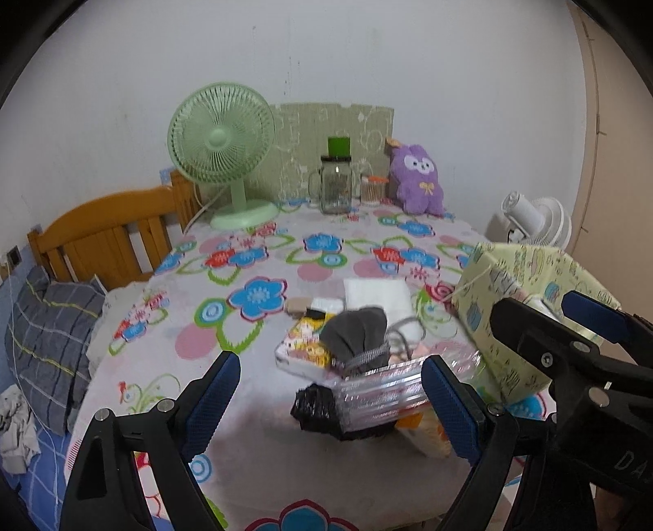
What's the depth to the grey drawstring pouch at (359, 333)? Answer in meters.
Along the camera's viewing axis, the grey drawstring pouch at (359, 333) is 0.191 meters out.
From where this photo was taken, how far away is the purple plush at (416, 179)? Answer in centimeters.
The purple plush at (416, 179) has a depth from the camera of 57.7 centimeters.
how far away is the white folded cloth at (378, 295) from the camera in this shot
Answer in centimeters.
Seen from the camera, the white folded cloth at (378, 295) lies at a depth of 26.2 centimeters.
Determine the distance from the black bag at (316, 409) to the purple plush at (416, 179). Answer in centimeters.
The segment joining the black bag at (316, 409) and the purple plush at (416, 179) has a length of 59.8 centimeters.
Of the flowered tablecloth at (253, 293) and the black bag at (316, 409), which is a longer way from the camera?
Of the pair the flowered tablecloth at (253, 293) and the black bag at (316, 409), the one farther out is the flowered tablecloth.
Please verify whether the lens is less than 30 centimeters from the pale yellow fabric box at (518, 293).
Yes.
